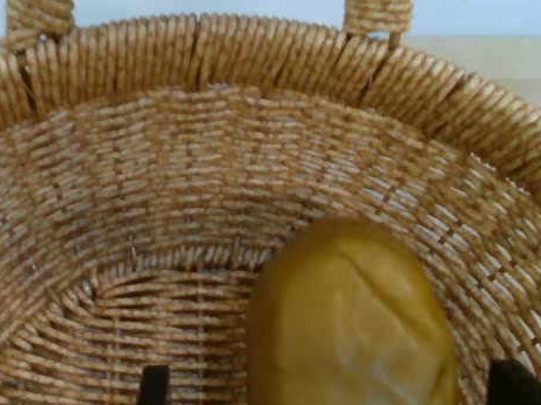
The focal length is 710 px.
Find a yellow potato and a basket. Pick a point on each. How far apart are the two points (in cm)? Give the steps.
Yellow potato: pixel (351, 351), depth ≈ 17.6 cm
Basket: pixel (204, 63), depth ≈ 20.2 cm
Gap in the image plane ≈ 8.6 cm
Depth gap = 20.2 - 17.6 = 2.6 cm
Distance = √(gap in the image plane² + depth gap²) = √(8.6² + 2.6²) = 9.0 cm
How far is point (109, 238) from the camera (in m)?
0.243
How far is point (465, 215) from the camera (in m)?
0.217
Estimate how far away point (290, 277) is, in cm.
18.8
